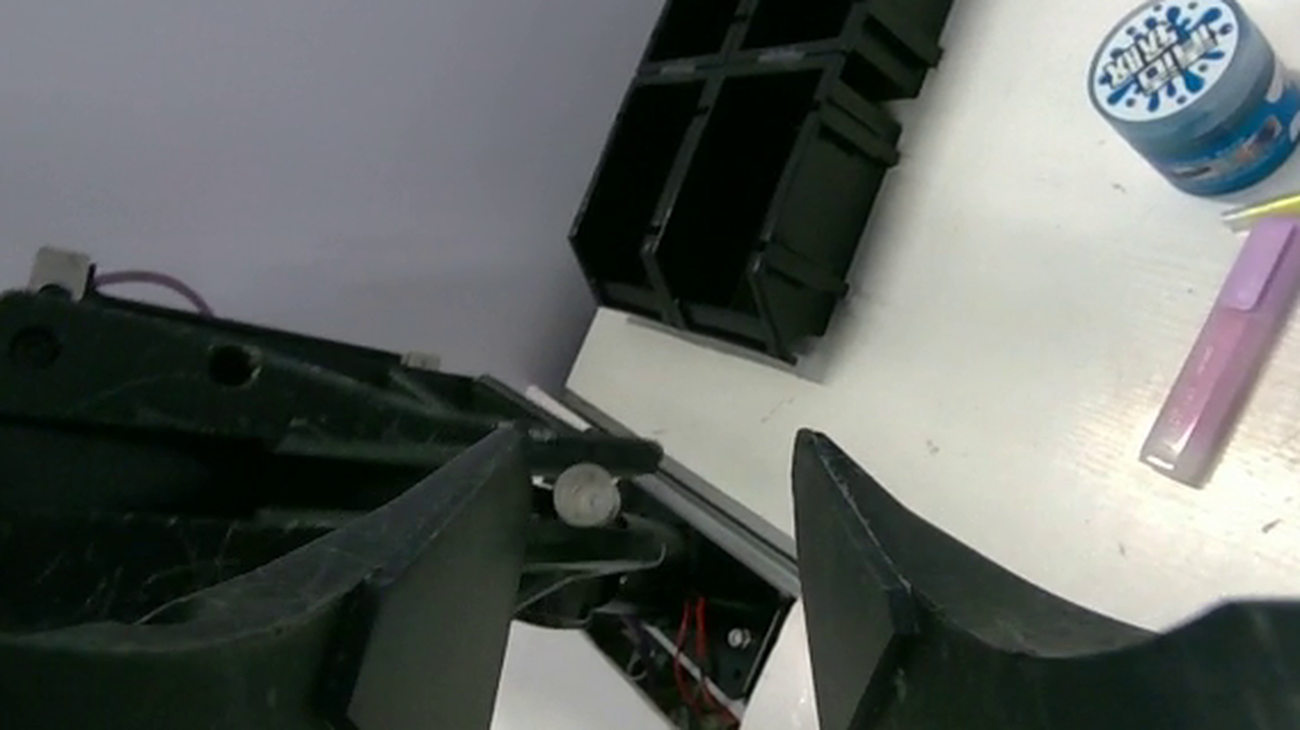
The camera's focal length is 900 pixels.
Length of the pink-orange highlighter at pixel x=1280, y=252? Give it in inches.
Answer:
4.5
